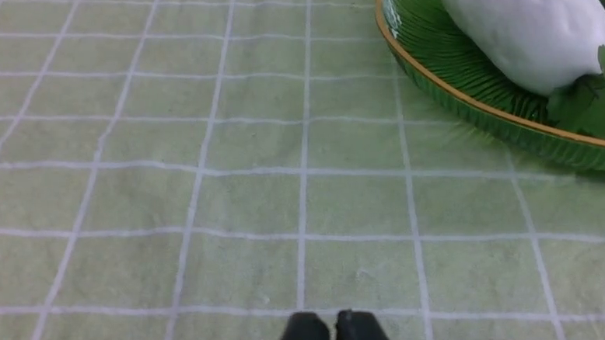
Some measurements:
Out of the spot at <460, 296> and the green plate at <439, 89>, which one is the farther away? Answer: Of the pair the spot at <460, 296> and the green plate at <439, 89>, the one farther out is the green plate at <439, 89>.
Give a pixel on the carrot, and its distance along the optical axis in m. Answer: I don't see any carrot in this image.
What distance separates the spot at <270, 177> from the camera? Measure in m. Answer: The spot at <270, 177> sits 0.316 m from the camera.
